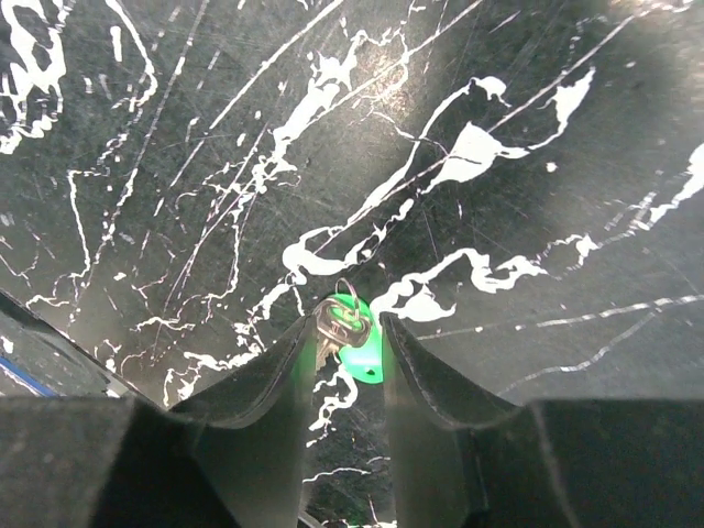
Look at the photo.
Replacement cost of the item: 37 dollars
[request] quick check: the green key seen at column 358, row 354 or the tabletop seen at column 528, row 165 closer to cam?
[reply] tabletop
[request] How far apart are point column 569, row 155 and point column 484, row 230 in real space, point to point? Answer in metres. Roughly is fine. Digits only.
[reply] 0.03
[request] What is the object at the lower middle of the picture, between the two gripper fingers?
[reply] It is a set of keys on a metal ring with a green tag.
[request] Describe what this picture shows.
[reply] A gripper's two dark fingers are positioned around some keys with a bright green tag, which lie on a black marble-patterned surface with white veins.
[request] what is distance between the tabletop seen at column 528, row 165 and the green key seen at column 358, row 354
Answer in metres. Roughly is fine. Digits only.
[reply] 0.11
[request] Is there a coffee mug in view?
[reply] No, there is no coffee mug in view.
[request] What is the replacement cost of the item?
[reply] The replacement cost is 37 dollars.
